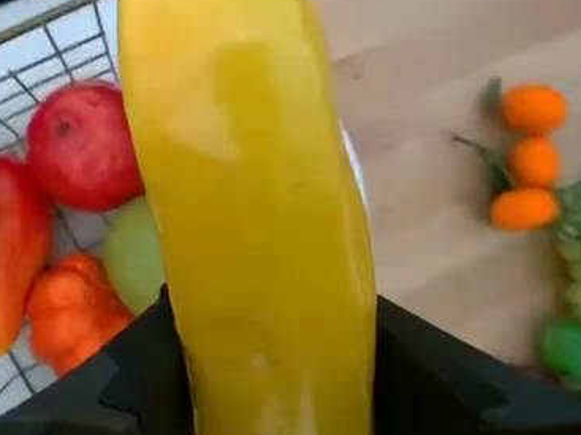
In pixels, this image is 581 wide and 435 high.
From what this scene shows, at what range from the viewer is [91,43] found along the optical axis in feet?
1.09

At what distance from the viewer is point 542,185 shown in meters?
0.41

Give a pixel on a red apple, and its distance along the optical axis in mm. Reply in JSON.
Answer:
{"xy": [84, 146], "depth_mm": 268}

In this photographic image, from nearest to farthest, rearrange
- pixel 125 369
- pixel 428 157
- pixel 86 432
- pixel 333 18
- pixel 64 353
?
pixel 86 432 → pixel 125 369 → pixel 64 353 → pixel 333 18 → pixel 428 157

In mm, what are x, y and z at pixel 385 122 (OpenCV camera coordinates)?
(71, -73, 405)

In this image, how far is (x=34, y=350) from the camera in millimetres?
284

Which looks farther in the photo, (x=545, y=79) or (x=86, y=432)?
(x=545, y=79)

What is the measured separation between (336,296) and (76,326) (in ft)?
0.81

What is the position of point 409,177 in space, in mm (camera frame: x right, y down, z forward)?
(91, -31, 415)

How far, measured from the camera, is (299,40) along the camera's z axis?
2.69 inches

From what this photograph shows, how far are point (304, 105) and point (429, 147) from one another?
0.37m

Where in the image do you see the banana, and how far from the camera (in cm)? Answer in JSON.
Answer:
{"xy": [247, 196], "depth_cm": 7.0}

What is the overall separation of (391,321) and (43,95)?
1.032ft

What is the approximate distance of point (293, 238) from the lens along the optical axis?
0.07 metres

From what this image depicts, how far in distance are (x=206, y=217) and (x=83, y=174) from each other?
0.744ft

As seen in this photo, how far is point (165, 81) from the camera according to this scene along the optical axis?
0.218 feet

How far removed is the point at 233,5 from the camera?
0.216 feet

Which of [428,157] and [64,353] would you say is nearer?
[64,353]

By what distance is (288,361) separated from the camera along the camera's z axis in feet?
0.25
